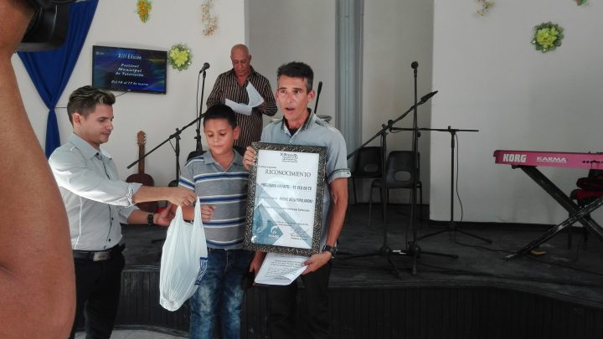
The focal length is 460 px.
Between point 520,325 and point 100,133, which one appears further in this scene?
point 520,325

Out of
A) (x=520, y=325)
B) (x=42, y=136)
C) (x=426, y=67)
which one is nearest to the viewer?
(x=520, y=325)

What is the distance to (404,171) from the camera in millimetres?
5492

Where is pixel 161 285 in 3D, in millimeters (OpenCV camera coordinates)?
(-571, 474, 1878)

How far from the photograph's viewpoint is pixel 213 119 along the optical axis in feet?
6.96

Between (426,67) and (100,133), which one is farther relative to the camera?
(426,67)

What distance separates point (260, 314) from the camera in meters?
3.08

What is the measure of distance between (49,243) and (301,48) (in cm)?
646

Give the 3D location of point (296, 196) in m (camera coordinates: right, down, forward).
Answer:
(-0.02, 0.12, 2.00)

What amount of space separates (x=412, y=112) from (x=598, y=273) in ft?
11.0

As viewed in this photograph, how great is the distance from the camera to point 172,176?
5430mm

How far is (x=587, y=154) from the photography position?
129 inches

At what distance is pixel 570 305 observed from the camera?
2744 millimetres

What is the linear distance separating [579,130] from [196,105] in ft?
13.4

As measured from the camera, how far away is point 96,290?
2117 mm

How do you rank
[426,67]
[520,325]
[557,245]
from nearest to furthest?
1. [520,325]
2. [557,245]
3. [426,67]

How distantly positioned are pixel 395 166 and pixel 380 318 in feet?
9.16

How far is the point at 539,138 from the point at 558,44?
977 millimetres

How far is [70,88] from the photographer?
536 centimetres

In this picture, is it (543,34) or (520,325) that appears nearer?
(520,325)

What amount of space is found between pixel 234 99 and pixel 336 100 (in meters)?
2.57

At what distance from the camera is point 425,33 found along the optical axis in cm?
629

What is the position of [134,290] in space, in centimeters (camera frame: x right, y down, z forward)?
(-122, 89, 337)
